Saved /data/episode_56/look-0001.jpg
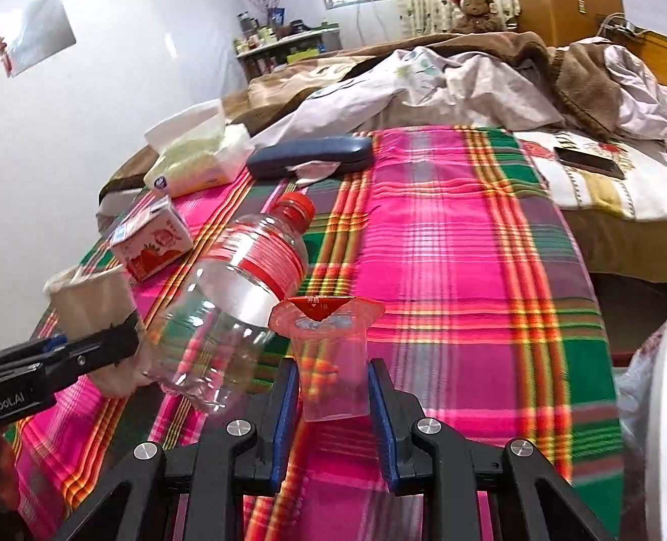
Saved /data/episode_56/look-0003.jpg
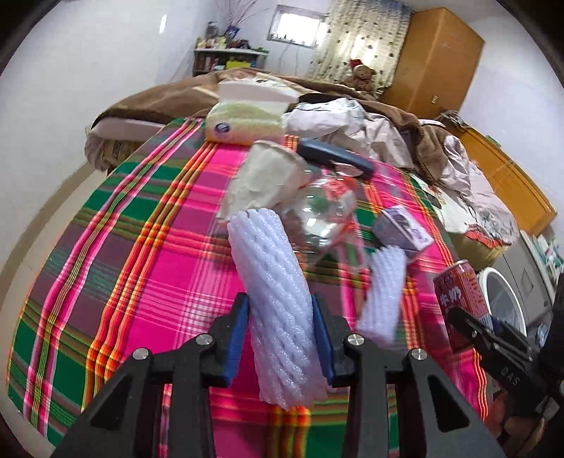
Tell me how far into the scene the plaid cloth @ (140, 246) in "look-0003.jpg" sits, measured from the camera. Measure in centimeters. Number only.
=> 17.9
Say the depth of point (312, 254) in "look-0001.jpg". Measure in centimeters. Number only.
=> 23.0
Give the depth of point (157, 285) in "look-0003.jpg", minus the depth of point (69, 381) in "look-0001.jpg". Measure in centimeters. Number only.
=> 5.8
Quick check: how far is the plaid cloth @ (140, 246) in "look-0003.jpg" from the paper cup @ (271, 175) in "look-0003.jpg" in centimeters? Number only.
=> 14.0
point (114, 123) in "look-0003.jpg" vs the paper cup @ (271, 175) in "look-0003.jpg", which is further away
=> point (114, 123) in "look-0003.jpg"
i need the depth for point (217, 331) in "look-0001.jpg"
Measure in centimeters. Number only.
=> 14.1
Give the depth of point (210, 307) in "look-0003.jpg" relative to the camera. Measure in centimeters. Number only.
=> 16.3
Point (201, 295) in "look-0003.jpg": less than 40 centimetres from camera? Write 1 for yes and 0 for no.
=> 1
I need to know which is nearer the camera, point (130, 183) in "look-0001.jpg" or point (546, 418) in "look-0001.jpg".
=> point (546, 418) in "look-0001.jpg"
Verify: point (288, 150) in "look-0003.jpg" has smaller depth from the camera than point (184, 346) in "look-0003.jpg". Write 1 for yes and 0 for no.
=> 0
